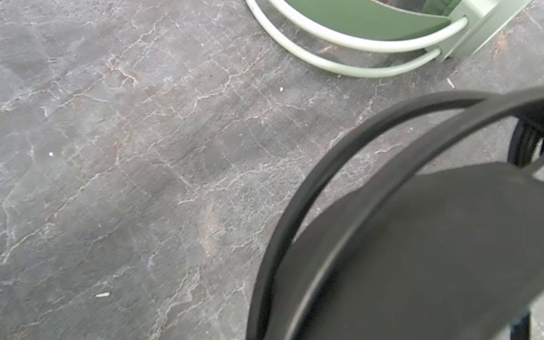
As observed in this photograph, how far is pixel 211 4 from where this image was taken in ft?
0.757

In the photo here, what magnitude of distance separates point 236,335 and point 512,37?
34.1 centimetres

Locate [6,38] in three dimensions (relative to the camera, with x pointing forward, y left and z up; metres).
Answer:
(0.182, 0.148, 0.069)

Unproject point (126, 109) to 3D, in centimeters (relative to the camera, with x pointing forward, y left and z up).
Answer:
(18.8, 8.3, 3.2)

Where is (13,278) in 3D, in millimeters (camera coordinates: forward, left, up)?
(147, 115, -45)

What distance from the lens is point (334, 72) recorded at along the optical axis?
0.230m

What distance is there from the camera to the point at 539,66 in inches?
12.27

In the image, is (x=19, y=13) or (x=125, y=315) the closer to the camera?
(x=125, y=315)

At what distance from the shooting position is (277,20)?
242 mm

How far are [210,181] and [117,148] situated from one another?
5.3 cm

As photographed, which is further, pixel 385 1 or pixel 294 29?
pixel 385 1

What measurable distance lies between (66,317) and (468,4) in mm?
269

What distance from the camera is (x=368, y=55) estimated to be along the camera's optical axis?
0.256m

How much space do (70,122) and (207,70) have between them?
0.083m

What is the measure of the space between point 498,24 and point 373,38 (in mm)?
77

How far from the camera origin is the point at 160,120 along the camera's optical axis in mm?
192

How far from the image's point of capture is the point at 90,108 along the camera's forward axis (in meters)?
0.182

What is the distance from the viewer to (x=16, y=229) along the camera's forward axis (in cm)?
15.3

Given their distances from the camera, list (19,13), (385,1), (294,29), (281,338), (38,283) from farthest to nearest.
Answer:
1. (385,1)
2. (294,29)
3. (19,13)
4. (38,283)
5. (281,338)

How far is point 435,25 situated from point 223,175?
16.0 centimetres

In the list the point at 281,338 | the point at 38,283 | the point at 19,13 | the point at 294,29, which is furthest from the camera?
the point at 294,29

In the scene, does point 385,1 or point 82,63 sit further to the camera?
point 385,1

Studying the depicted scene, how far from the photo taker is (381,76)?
0.763ft
